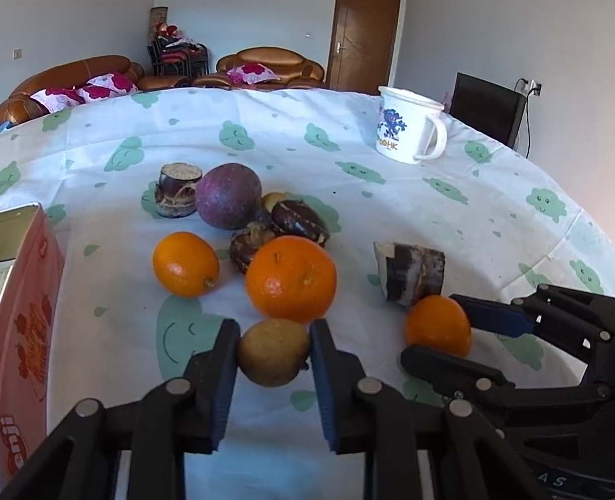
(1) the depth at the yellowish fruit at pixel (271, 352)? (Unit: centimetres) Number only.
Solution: 9.9
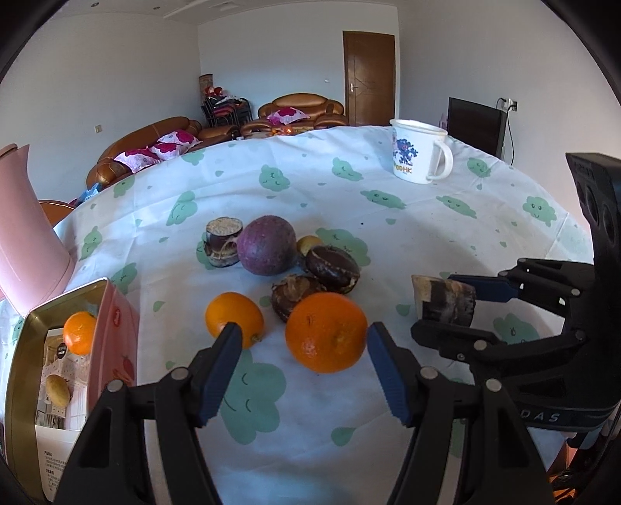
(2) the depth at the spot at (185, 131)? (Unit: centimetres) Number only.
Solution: 246.8
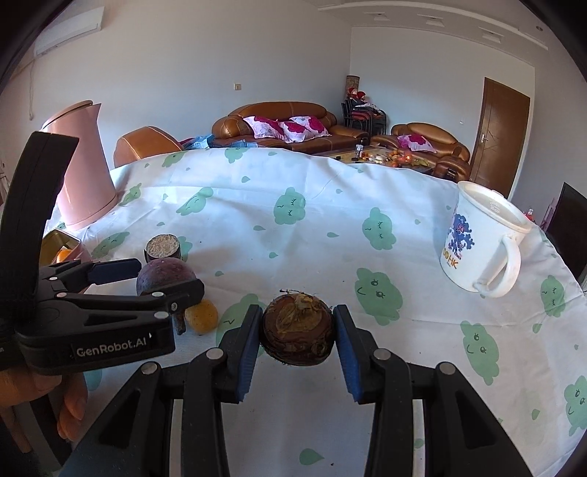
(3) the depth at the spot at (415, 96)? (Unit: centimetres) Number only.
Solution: 277.3
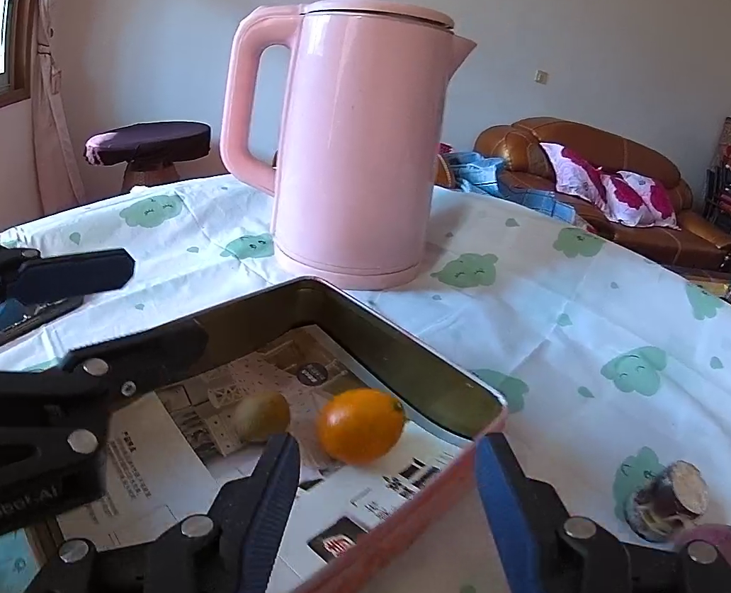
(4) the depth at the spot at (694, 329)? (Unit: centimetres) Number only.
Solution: 29.6
